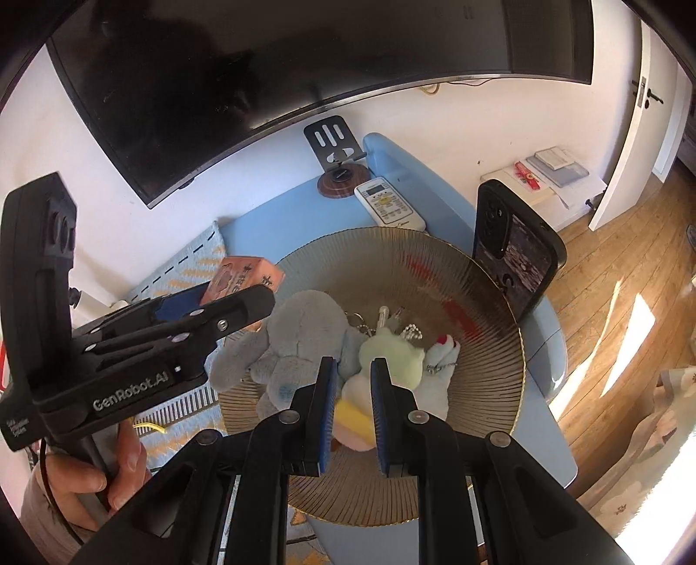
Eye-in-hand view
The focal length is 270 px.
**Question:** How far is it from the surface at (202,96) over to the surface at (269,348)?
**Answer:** It's about 28.3 cm.

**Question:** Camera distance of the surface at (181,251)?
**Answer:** 44.4 cm from the camera.

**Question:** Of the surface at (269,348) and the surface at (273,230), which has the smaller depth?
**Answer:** The surface at (269,348) is closer to the camera.

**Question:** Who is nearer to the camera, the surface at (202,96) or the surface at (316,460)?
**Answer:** It looks like the surface at (316,460) is nearer.

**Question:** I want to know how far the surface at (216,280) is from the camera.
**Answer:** About 16.5 cm from the camera.

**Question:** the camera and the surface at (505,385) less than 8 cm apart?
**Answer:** no

